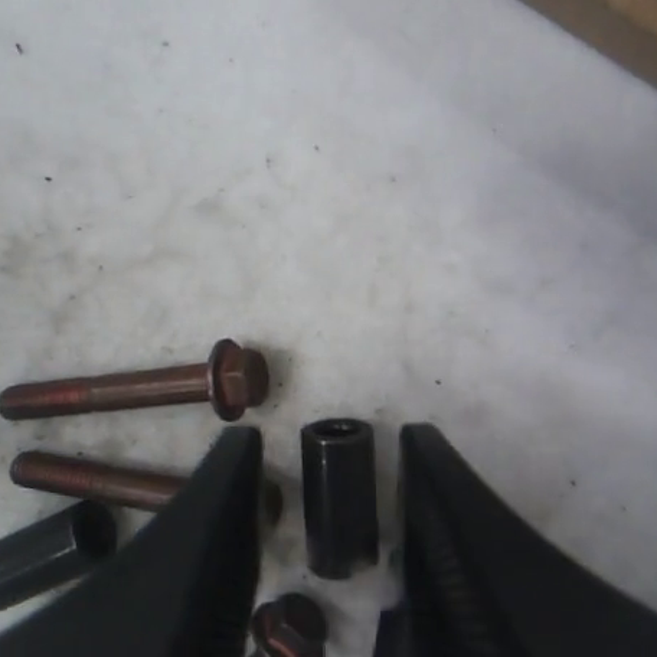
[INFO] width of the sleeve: 17 millimeters
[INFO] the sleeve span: 36 millimeters
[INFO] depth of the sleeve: 164 millimeters
